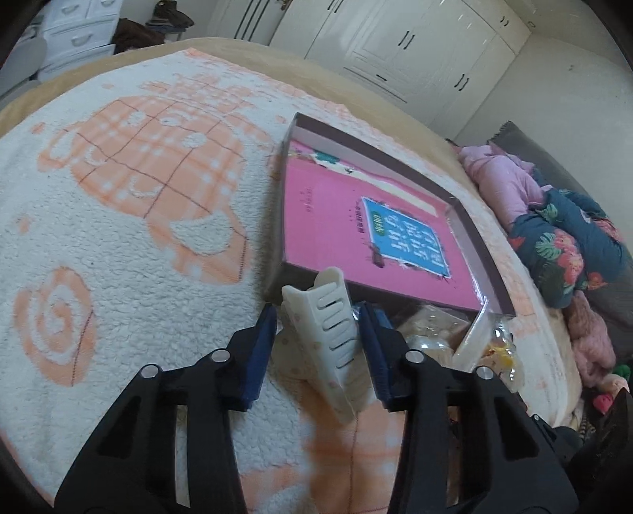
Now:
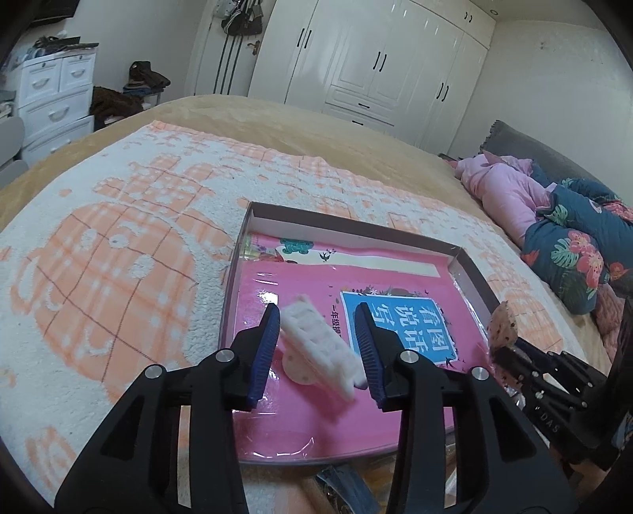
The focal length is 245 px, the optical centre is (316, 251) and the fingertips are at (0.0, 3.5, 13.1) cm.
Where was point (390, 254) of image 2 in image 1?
[400, 186]
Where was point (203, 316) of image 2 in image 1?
[250, 183]
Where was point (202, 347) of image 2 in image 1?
[247, 205]
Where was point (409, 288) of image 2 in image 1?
[414, 214]
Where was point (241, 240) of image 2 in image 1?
[288, 140]
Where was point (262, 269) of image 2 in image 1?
[299, 165]
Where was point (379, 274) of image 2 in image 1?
[391, 196]
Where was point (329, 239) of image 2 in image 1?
[353, 160]
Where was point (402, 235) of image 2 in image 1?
[414, 173]
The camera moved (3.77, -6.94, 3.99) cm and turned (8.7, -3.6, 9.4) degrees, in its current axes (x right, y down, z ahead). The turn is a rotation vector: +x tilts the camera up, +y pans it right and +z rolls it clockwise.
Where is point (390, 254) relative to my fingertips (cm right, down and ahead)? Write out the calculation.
Same point in image 1: (400, 186)
Lens distortion: too large to triangulate
Depth by eye: about 30.2 cm
Right of the camera: about 9.5 cm
Down from the camera: about 0.3 cm
From the fingertips = (right, down, depth) - fingertips = (9.5, 0.3, 30.2) - (0.0, 3.5, 13.1) = (9.5, -3.2, 17.1) cm
Between the fingers? no
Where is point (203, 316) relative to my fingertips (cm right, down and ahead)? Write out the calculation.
Same point in image 1: (250, 183)
Lens distortion: too large to triangulate
Depth by eye: about 17.0 cm
Right of the camera: about -8.7 cm
Down from the camera: about 5.0 cm
From the fingertips = (right, down, depth) - fingertips = (-8.7, 5.0, 17.0) - (0.0, 3.5, 13.1) = (-8.7, 1.5, 3.9) cm
Between the fingers? no
